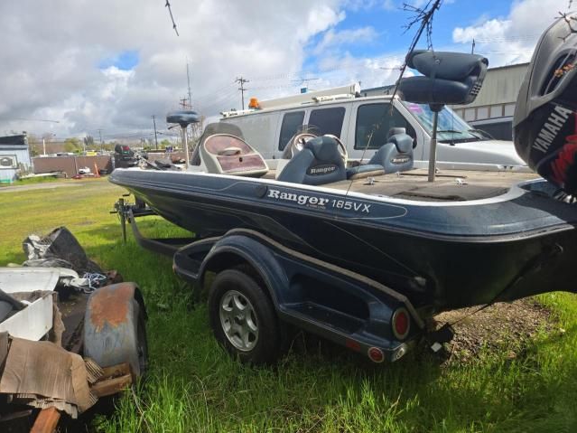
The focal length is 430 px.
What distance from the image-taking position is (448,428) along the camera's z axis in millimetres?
2214

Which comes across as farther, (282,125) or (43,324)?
(282,125)

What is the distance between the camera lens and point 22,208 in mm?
13335

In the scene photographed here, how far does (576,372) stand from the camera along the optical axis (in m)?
2.62

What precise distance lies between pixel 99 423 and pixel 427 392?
1.88 m

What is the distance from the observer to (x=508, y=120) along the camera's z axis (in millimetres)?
8418

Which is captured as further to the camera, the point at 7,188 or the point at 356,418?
the point at 7,188

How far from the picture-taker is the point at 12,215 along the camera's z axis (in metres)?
11.6

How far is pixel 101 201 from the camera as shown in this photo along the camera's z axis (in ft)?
46.7

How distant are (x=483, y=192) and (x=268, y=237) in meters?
1.39

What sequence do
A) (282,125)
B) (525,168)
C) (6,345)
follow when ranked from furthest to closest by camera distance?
(282,125), (525,168), (6,345)

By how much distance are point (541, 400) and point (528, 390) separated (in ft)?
0.30

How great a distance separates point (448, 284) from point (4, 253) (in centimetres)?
677

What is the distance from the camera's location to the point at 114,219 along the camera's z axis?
9738 millimetres

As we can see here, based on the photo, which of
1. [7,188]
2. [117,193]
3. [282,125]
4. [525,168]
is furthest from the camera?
[7,188]

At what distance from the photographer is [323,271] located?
255 cm

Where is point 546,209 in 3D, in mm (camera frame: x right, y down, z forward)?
(1282, -36, 2118)

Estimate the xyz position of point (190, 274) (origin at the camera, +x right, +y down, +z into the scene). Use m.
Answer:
(-0.83, 0.48, 3.58)

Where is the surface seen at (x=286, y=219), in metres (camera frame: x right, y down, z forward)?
(-0.01, 0.02, 2.69)

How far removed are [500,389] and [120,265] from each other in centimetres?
445

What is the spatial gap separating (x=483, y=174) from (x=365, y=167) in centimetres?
107

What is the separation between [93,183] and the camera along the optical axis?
85.4ft

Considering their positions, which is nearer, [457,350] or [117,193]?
[457,350]
